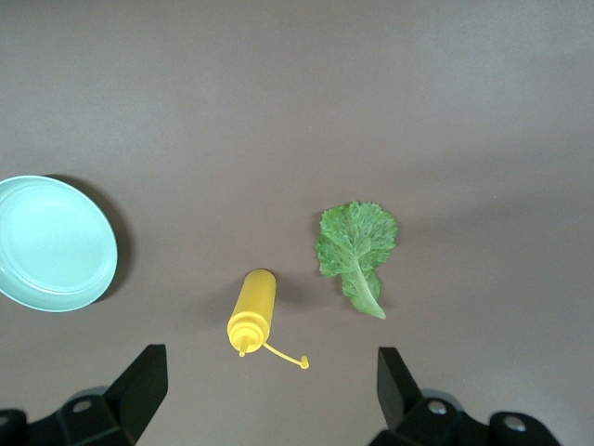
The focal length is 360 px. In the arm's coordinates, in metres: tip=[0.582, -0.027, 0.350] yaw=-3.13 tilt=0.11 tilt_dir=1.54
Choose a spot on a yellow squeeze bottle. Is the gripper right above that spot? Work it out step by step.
Yellow squeeze bottle: pixel (248, 327)
Going straight down, the gripper lands at: (289, 209)
Offset right in the picture ≈ -0.044 m
Offset up in the picture ≈ -0.100 m
Picture right, in the arm's axes = (cos(yaw), sin(yaw)) = (cos(-3.13), sin(-3.13)) = (-1.000, -0.012)
Picture up, in the arm's axes = (-sin(yaw), cos(yaw)) = (0.012, -1.000)
Move = offset right × picture right + offset up × picture up = -0.044 × (-1.000, -0.012) + (-0.100) × (0.012, -1.000) = (0.043, 0.101) m
Target = tip + move = (0.582, -0.027) + (0.043, 0.101) = (0.625, 0.074) m
Length of the move = √(0.043² + 0.101²) = 0.110 m
Lined up (within 0.02 m)? 0.110 ≥ 0.02, so no
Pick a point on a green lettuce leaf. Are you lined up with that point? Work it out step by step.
Green lettuce leaf: pixel (355, 242)
Going straight down, the gripper lands at: (289, 209)
Offset right in the picture ≈ 0.091 m
Offset up in the picture ≈ -0.042 m
Picture right, in the arm's axes = (cos(yaw), sin(yaw)) = (cos(-3.13), sin(-3.13)) = (-1.000, -0.012)
Picture up, in the arm's axes = (-sin(yaw), cos(yaw)) = (0.012, -1.000)
Move = offset right × picture right + offset up × picture up = 0.091 × (-1.000, -0.012) + (-0.042) × (0.012, -1.000) = (-0.092, 0.041) m
Target = tip + move = (0.582, -0.027) + (-0.092, 0.041) = (0.490, 0.014) m
Length of the move = √((-0.092)² + 0.041²) = 0.101 m
Lined up (within 0.02 m)? 0.101 ≥ 0.02, so no
